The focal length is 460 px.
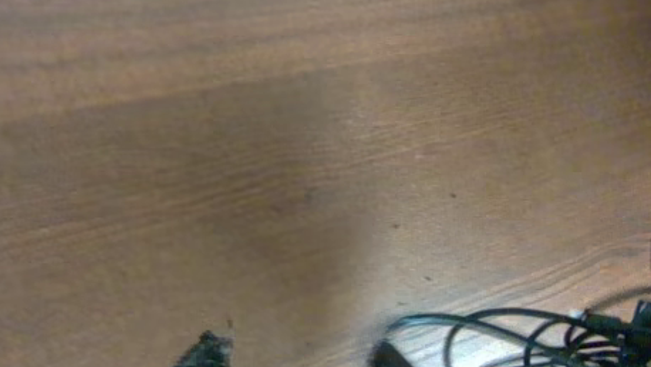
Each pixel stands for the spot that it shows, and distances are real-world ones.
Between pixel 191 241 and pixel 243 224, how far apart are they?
4.3cm

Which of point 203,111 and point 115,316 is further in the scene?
point 203,111

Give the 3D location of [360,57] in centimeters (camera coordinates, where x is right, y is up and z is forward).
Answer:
(3.3, 12.1, 45.1)

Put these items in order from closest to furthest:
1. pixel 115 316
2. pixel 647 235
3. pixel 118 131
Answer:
pixel 115 316
pixel 118 131
pixel 647 235

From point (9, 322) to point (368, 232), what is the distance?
0.899 feet

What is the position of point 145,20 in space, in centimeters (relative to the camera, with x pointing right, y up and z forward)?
(-14.8, 13.4, 37.7)

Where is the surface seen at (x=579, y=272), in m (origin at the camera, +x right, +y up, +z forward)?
(0.263, -0.093, 0.486)

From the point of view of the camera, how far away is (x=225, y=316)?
33.8cm

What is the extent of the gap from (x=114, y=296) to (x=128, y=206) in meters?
0.065

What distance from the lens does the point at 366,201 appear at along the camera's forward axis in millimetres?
411

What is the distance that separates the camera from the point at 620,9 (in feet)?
2.095

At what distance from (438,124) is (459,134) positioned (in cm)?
2.6

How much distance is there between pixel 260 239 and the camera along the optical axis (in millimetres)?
365

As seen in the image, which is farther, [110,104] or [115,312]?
[110,104]

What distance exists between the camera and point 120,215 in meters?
0.329

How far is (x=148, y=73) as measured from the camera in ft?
1.199

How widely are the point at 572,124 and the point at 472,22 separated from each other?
16.4cm

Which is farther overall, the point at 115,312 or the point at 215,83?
the point at 215,83

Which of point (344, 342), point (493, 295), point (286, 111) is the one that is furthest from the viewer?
point (493, 295)

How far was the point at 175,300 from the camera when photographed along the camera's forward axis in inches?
12.90

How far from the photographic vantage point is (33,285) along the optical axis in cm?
29.6

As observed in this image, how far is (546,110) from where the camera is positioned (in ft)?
1.743

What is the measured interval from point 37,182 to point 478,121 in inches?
15.91
